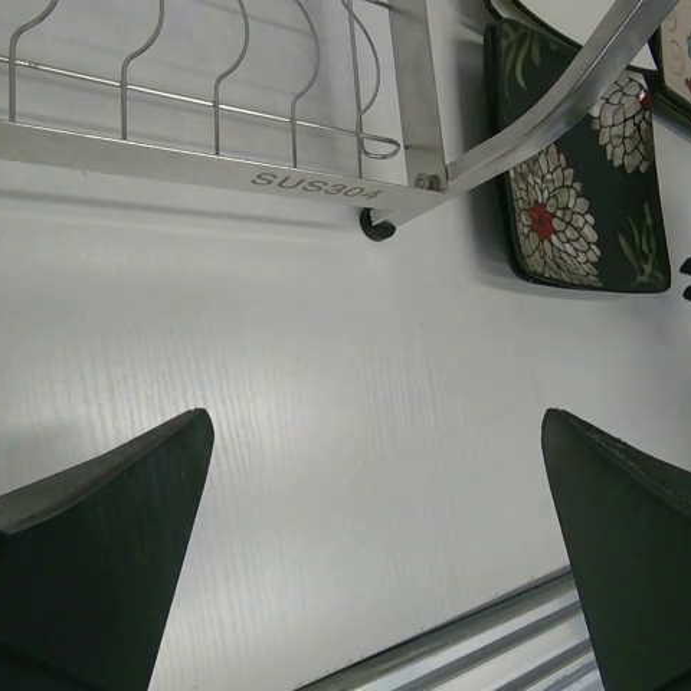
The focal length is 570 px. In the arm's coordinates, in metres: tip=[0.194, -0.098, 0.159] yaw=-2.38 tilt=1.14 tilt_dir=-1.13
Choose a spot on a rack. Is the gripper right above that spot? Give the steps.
Rack: at (436, 179)
Spot straight below the gripper: (198, 431)
Gap right in the picture: about 0.093 m
Gap up in the picture: about 0.127 m
Picture right, in the arm's axes = (cos(yaw), sin(yaw)) = (cos(-2.38), sin(-2.38)) = (-0.724, -0.690)
Picture up, in the arm's axes = (-sin(yaw), cos(yaw)) = (0.690, -0.724)
Move = gap right * picture right + gap up * picture up = 0.093 * (-0.724, -0.690) + 0.127 * (0.690, -0.724) = (0.020, -0.156) m
Target = tip + move = (0.194, -0.098) + (0.020, -0.156) = (0.214, -0.254) m
Distance to move = sqrt(0.020^2 + (-0.156)^2) = 0.157 m
Lined up (within 0.02 m)? 0.157 >= 0.02, so no
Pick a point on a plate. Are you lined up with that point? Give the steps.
Plate: at (580, 202)
Spot straight below the gripper: (198, 431)
Gap right in the picture: about 0.288 m
Gap up in the picture: about 0.182 m
Picture right, in the arm's axes = (cos(yaw), sin(yaw)) = (cos(-2.38), sin(-2.38)) = (-0.724, -0.690)
Picture up, in the arm's axes = (-sin(yaw), cos(yaw)) = (0.690, -0.724)
Move = gap right * picture right + gap up * picture up = 0.288 * (-0.724, -0.690) + 0.182 * (0.690, -0.724) = (-0.083, -0.330) m
Target = tip + move = (0.194, -0.098) + (-0.083, -0.330) = (0.111, -0.428) m
Distance to move = sqrt((-0.083)^2 + (-0.330)^2) = 0.340 m
Lined up (within 0.02 m)? 0.340 >= 0.02, so no
